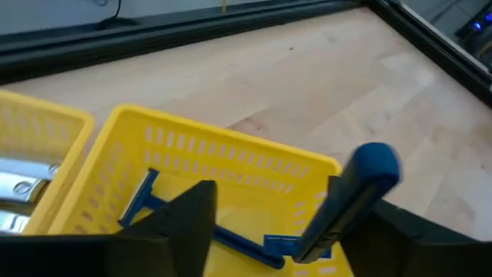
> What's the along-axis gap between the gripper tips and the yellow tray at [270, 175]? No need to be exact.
0.07 meters.
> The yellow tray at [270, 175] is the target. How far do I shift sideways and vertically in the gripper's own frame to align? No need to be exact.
Right by 0.01 meters, down by 0.03 meters.
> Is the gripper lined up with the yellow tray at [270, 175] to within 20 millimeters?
No.
